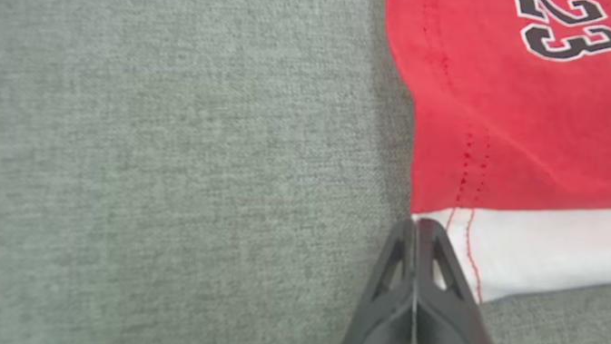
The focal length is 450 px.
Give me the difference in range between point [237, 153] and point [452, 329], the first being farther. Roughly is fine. Close to 0.05 metres.
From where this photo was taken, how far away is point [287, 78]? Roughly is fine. Somewhere near 0.12 metres.
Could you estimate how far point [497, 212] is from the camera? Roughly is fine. About 0.10 metres.
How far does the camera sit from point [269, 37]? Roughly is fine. Approximately 0.13 metres.
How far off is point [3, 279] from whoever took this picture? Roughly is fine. Close to 0.10 metres.
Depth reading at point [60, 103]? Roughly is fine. That's 0.12 metres.
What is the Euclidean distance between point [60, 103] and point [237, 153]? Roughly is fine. It's about 0.04 metres.
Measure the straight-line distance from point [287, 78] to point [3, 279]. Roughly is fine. 0.08 metres or so.
